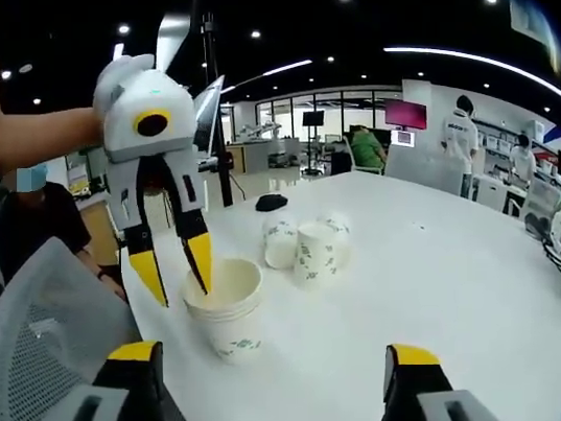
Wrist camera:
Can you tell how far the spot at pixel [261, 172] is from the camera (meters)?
Approximately 4.866 m
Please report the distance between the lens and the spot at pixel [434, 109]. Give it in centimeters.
Approximately 322.1 cm
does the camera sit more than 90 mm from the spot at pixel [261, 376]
Yes
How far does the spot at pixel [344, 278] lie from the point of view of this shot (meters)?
Approximately 0.328 m
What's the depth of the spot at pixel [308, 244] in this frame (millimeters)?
Approximately 293 mm
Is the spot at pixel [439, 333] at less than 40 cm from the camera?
Yes
